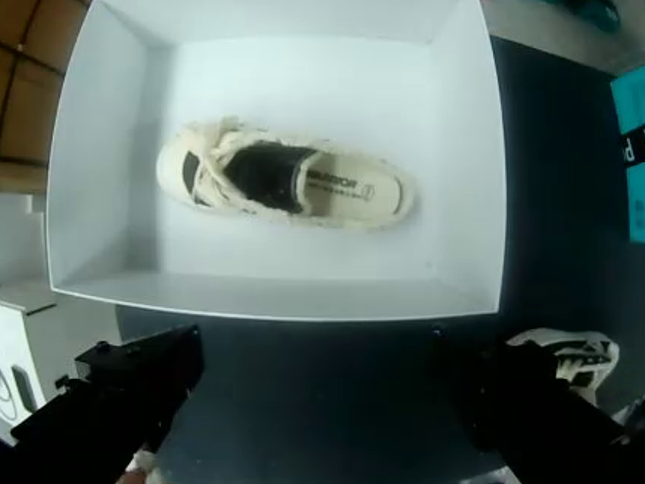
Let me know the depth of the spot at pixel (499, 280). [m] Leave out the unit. 0.210
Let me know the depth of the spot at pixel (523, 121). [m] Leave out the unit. 0.340
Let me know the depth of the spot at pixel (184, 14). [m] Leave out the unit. 0.260
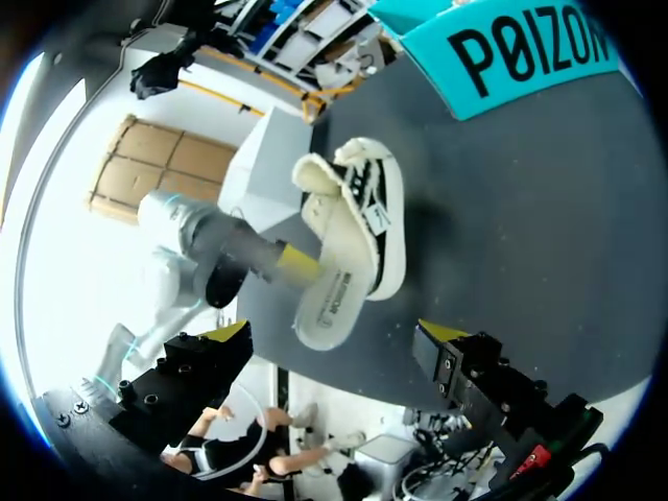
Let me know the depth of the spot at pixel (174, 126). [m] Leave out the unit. 1.230
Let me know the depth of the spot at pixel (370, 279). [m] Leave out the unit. 0.239
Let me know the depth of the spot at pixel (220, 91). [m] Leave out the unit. 1.570
